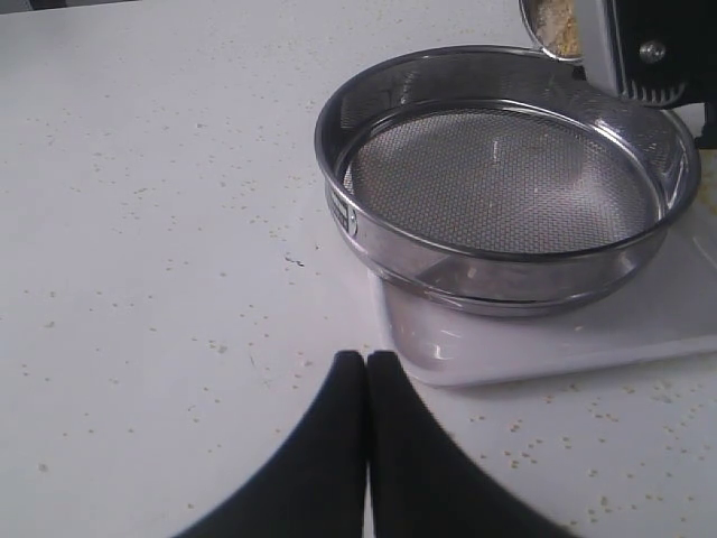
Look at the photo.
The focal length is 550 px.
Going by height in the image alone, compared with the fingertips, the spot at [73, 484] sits lower.
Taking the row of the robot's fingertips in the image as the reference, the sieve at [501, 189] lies above it.
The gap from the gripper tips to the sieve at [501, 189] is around 25.0 centimeters.
